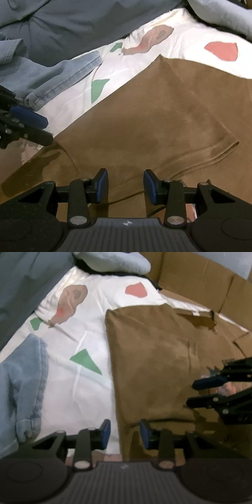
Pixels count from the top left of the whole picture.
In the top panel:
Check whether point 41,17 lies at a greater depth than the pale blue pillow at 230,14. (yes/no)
yes

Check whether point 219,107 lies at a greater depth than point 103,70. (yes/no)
no

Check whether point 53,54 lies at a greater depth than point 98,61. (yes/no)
yes

